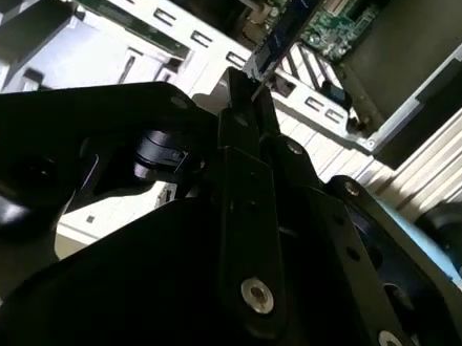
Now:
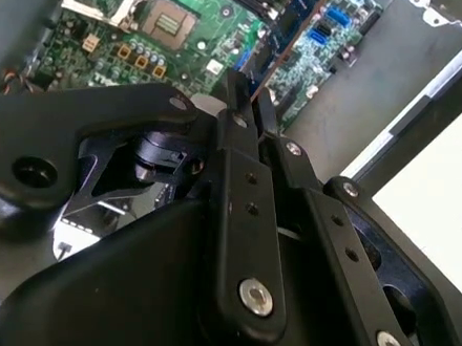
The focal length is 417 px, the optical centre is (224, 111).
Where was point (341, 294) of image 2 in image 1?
on the gripper
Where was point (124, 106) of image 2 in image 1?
on the gripper
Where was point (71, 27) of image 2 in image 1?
out of view
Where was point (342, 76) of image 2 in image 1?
out of view
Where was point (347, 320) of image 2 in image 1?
on the gripper
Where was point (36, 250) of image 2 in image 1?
on the gripper
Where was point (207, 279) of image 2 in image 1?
on the gripper
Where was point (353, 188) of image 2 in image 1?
on the gripper
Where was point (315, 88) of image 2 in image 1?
out of view
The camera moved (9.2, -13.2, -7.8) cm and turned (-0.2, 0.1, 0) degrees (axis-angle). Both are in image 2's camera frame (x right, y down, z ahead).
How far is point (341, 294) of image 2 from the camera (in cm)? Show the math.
In image 1: it moves with the camera, so can't triangulate
Estimated depth ≈ 7.1 cm
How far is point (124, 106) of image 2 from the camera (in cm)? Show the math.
In image 1: it moves with the camera, so can't triangulate
Estimated depth ≈ 9.8 cm
